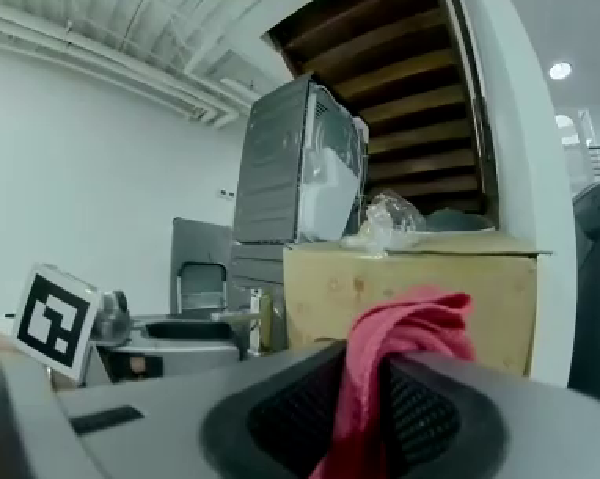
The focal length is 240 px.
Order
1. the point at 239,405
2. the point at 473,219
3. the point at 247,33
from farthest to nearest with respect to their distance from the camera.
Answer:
the point at 247,33
the point at 473,219
the point at 239,405

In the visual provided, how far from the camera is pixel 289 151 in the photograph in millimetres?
1047

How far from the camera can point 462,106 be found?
1.289m

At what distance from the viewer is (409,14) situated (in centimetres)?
107.5

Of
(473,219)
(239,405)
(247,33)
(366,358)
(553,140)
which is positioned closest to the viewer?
(239,405)

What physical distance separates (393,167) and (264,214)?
147.9cm

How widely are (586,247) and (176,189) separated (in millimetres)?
3057

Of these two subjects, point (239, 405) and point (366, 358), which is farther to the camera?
point (366, 358)

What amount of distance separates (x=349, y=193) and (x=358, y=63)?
114.7 cm

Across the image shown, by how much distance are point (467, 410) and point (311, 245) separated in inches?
23.77

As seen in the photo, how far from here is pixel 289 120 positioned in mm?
1077

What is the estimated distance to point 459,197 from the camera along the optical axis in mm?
1918

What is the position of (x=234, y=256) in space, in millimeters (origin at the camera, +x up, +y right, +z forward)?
(-91, -343, 1280)

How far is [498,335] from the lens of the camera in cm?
25.4

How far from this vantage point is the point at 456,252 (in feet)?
0.958

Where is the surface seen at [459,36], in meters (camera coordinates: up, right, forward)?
(1.334, 0.941, 0.994)

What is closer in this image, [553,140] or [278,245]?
[553,140]

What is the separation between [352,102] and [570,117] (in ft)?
5.771

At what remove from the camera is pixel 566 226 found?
30.6 centimetres

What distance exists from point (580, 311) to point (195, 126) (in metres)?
3.361

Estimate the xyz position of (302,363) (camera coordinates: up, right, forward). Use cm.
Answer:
(-4.7, -0.1, 8.7)

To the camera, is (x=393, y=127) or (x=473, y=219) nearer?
(x=473, y=219)

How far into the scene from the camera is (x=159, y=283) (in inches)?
91.65
